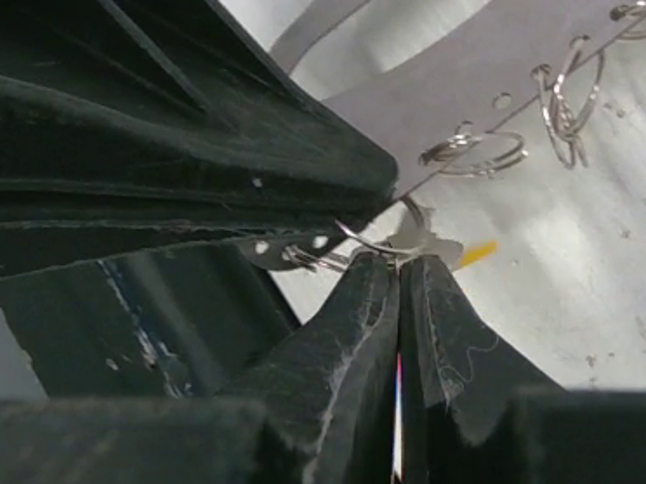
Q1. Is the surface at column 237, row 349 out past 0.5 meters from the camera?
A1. no

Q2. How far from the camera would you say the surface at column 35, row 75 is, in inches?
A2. Roughly 5.0 inches.

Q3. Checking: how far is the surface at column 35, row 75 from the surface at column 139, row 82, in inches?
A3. About 0.6 inches.

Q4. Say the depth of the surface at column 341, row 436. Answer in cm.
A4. Maybe 7.1 centimeters.

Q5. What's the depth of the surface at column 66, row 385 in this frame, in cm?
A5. Roughly 34.0 centimeters.

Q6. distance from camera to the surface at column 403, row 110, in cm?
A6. The camera is 16.4 centimeters from the surface at column 403, row 110.

